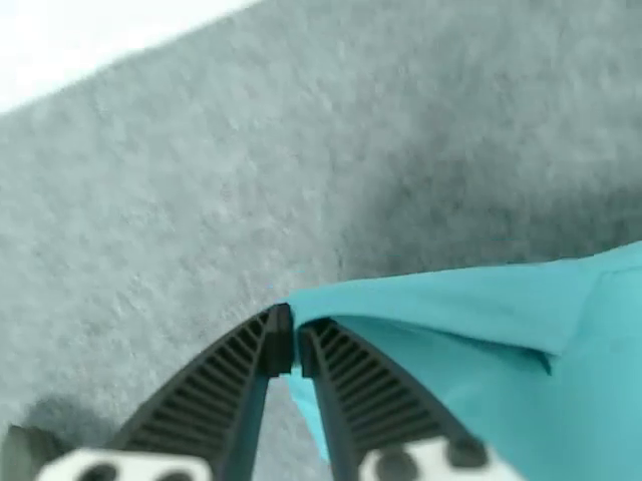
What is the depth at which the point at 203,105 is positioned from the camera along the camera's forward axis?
1.068ft

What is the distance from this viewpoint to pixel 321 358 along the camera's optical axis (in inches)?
4.28

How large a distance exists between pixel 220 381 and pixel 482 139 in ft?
0.776

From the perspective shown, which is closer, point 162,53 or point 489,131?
point 489,131

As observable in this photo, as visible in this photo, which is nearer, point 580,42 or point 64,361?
point 580,42

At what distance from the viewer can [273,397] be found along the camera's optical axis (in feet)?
0.903

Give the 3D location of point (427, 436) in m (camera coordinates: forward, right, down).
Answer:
(0.082, 0.020, 0.035)

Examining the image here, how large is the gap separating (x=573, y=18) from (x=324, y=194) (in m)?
0.189

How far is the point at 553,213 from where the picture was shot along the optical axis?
0.263 m

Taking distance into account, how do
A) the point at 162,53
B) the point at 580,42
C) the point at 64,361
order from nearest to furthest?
the point at 580,42, the point at 64,361, the point at 162,53

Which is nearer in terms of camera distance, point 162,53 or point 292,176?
point 292,176

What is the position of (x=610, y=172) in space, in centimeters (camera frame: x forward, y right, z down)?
(26.1, 16.7, -4.0)

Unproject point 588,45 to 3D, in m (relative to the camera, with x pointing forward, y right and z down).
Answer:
(0.276, 0.164, -0.120)

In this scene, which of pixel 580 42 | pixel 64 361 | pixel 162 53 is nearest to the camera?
pixel 580 42

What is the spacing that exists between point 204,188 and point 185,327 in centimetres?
9.4

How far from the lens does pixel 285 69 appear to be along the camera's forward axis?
0.317 metres

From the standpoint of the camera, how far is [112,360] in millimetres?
302

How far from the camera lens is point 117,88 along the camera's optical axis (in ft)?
1.129

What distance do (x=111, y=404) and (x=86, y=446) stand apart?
0.031 metres

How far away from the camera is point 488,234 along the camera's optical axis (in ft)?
0.878

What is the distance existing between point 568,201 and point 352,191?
4.95 inches

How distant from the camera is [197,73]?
1.089 feet

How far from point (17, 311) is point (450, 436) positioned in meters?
0.342
